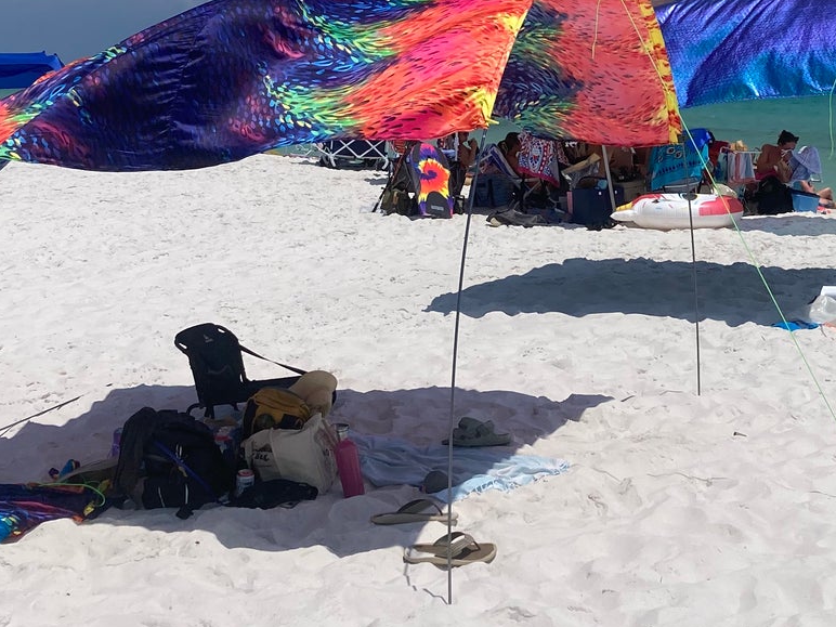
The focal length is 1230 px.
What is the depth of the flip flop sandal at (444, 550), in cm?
507.0
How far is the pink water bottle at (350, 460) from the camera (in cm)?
590.6
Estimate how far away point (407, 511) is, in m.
5.53
